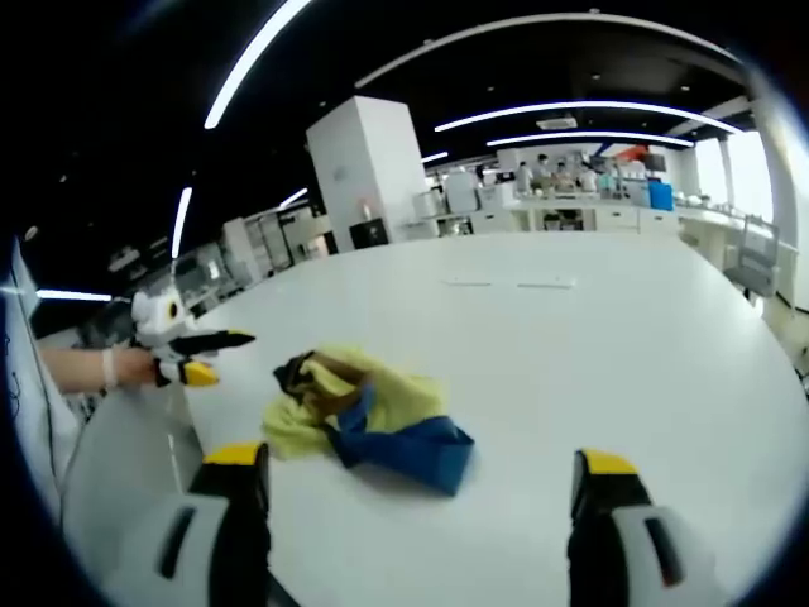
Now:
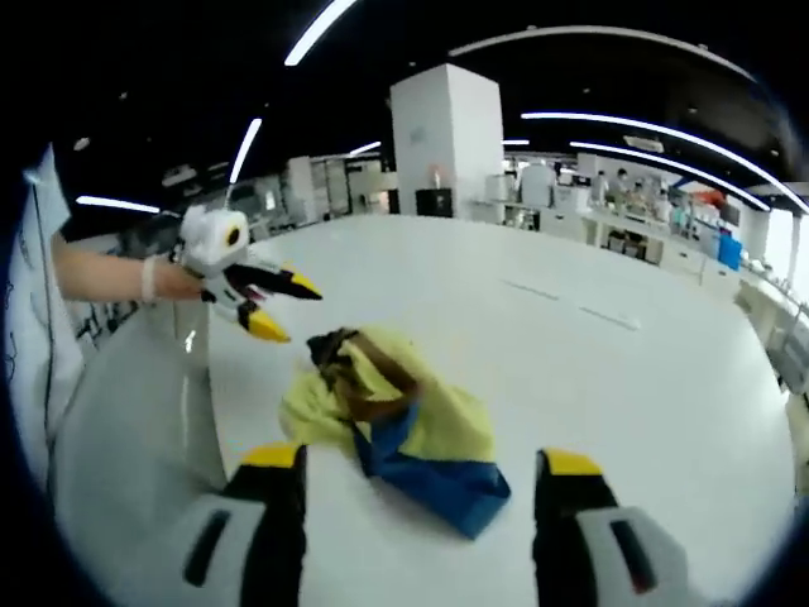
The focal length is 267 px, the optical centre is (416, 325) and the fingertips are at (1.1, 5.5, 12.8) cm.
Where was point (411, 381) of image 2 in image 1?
[363, 374]
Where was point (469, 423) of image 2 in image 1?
[416, 389]
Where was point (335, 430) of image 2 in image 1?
[310, 435]
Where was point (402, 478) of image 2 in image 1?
[372, 450]
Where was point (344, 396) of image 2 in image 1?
[312, 404]
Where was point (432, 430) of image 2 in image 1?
[390, 407]
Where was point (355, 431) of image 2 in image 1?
[327, 429]
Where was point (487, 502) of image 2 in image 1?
[452, 452]
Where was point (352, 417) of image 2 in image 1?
[322, 419]
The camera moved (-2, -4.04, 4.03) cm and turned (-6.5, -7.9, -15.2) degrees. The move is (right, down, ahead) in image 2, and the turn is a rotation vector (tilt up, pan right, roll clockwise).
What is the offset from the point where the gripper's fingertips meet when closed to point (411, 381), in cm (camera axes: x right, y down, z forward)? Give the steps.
Match in image 1: (363, 374)
Lens distortion: small
With the camera's turn undone = (363, 374) rotated by (6.5, 7.9, 15.2) degrees = (394, 333)
Shift in y = 333 - 381 = -48 px
Pixels from centre = 333 - 325 = 8 px
Depth = (focal length * move down - pixels from centre * move ahead) / shift = (267 * (-4.04) - 8 * 4.03) / (-48) = (-1078.68 - 32.24) / (-48) = -1110.92 / (-48) = 23.1 cm
Right of the camera = (x - centre x) * depth / focal length = (411 - 416) * 23.1 / 267 = -0.4 cm
Down from the camera = (y - centre y) * depth / focal length = (381 - 325) * 23.1 / 267 = 4.8 cm
From the fingertips = (right, down, depth) - fingertips = (-0.4, 4.8, 23.1) - (1.1, 5.5, 12.8) = (-1.5, -0.7, 10.3) cm
Between the fingers? no
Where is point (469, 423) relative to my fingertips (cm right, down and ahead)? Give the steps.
Match in image 1: (416, 389)
Lens distortion: too large to triangulate
Estimated depth ≈ 18.5 cm
Right of the camera ≈ 3.9 cm
Down from the camera ≈ 7.2 cm
From the fingertips = (right, down, depth) - fingertips = (3.9, 7.2, 18.5) - (1.1, 5.5, 12.8) = (2.8, 1.7, 5.7) cm
Between the fingers? no
